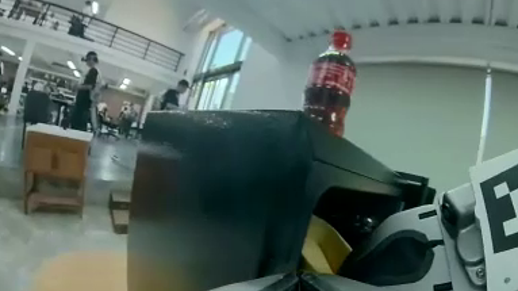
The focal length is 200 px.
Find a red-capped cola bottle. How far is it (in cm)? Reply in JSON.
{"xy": [330, 87], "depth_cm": 22.3}
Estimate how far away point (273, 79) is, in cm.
324.7
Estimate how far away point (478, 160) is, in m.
1.560
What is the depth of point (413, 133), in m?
2.006
